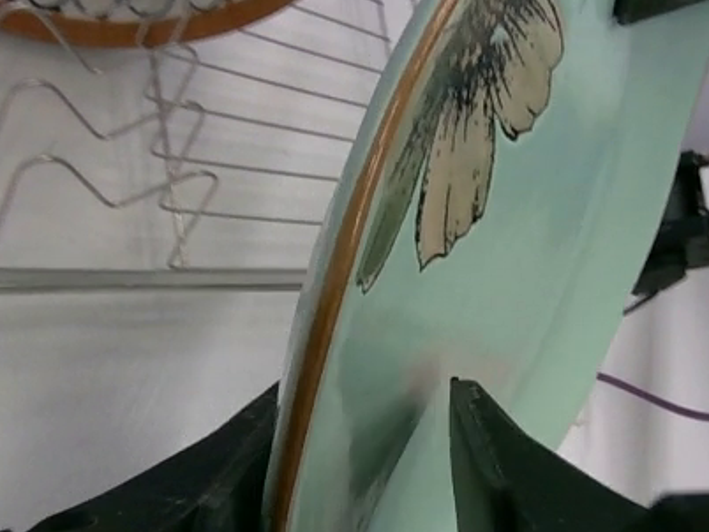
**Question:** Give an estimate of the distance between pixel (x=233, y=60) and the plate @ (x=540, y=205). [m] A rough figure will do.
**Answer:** 0.32 m

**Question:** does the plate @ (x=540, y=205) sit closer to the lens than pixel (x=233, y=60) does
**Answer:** Yes

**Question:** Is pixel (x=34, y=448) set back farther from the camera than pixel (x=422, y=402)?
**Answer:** Yes

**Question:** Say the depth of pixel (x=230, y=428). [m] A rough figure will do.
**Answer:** 0.11 m

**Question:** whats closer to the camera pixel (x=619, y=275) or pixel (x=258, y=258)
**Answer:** Pixel (x=619, y=275)

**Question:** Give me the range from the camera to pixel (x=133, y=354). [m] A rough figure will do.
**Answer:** 0.34 m

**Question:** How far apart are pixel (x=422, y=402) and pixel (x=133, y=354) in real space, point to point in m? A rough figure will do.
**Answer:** 0.23 m

